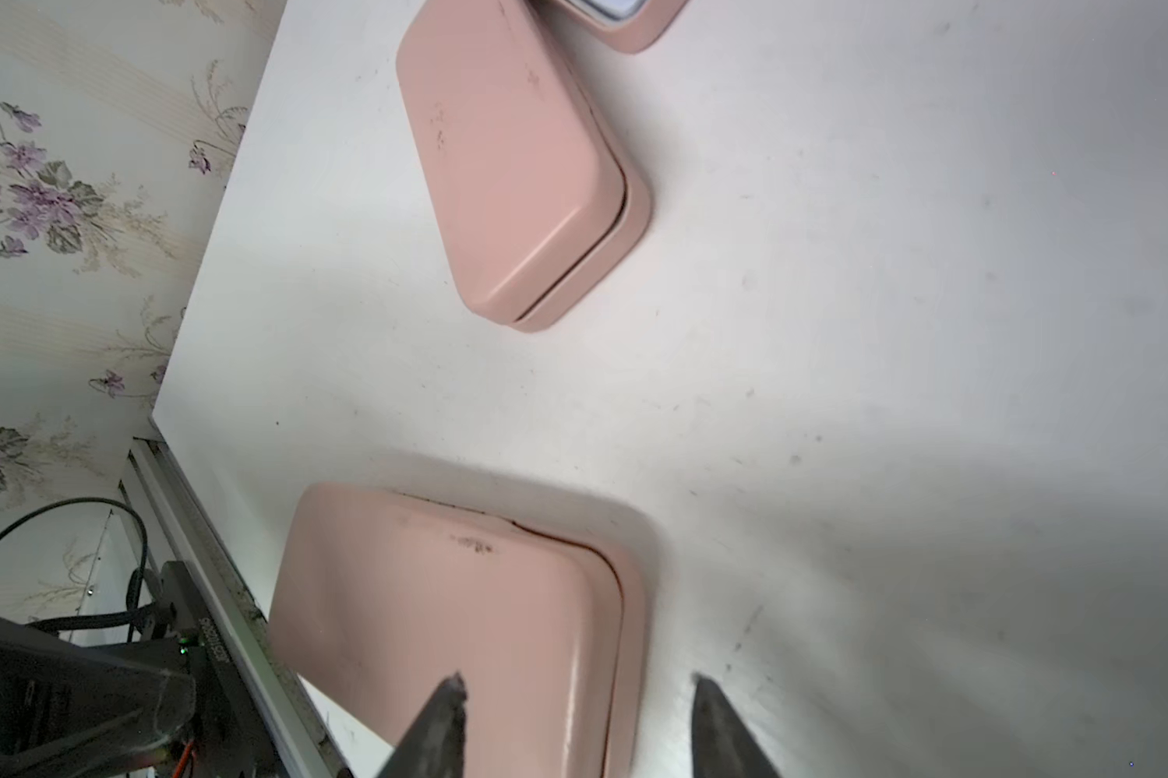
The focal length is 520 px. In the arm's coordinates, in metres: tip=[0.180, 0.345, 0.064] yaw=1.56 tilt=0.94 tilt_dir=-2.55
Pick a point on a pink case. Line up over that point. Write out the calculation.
Pink case: at (418, 592)
Where the gripper would land: (695, 665)
Offset right in the image ~ -0.084 m
Offset up in the image ~ 0.015 m
Image right, in the arm's axes = (cos(yaw), sin(yaw)) = (cos(1.56), sin(1.56)) = (0.011, 1.000)
Image up, in the arm's axes = (-sin(yaw), cos(yaw)) = (-1.000, 0.011)
Move = offset right * image right + offset up * image up = -0.084 * (0.011, 1.000) + 0.015 * (-1.000, 0.011) = (-0.016, -0.084) m
Target = tip + move = (0.180, 0.345) + (-0.016, -0.084) = (0.164, 0.261) m
Length of the move = sqrt((-0.016)**2 + (-0.084)**2) = 0.086 m
Lined up before moving (within 0.02 m)? 0.086 >= 0.02, so no
